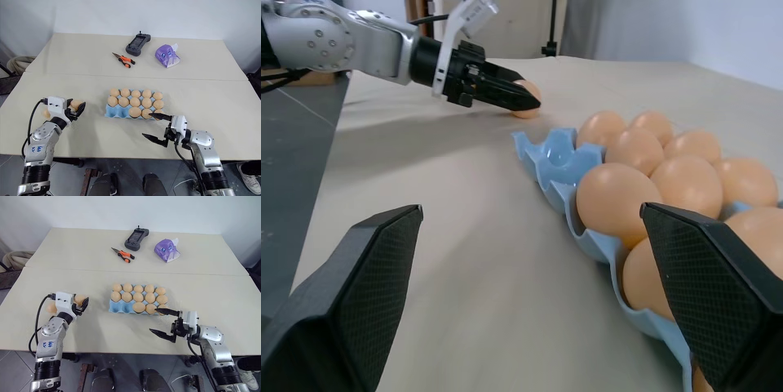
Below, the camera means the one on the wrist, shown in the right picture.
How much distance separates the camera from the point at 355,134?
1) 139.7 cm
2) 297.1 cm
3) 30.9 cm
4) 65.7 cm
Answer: 3
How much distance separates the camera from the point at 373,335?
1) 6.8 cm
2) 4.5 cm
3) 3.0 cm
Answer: 1
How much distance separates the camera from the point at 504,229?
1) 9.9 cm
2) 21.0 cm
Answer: 2
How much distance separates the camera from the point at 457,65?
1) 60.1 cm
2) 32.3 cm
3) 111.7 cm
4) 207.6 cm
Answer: 2
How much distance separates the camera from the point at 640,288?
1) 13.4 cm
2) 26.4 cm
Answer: 1
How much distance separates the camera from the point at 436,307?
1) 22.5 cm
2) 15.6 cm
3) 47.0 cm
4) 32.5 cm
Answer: 2
